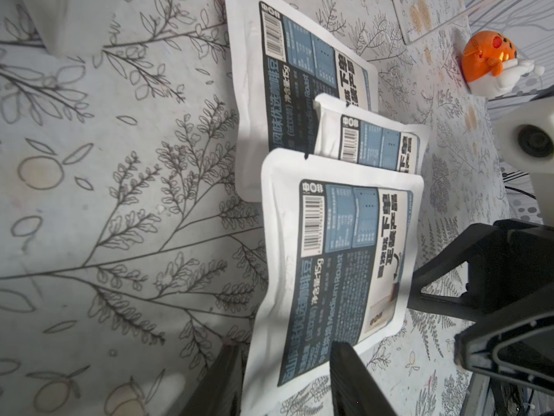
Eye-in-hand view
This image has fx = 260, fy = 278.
If we only count the gripper's forward direction, how far is the bag at column 362, row 138 from the fingertips? Roughly is fine.
0.07 meters

If we only count the gripper's forward direction, how far is the white pouch at column 290, row 61 from the fingertips? Roughly is fine.
0.08 meters

Is the bag at column 362, row 138 sitting left or right of the fingertips?
right

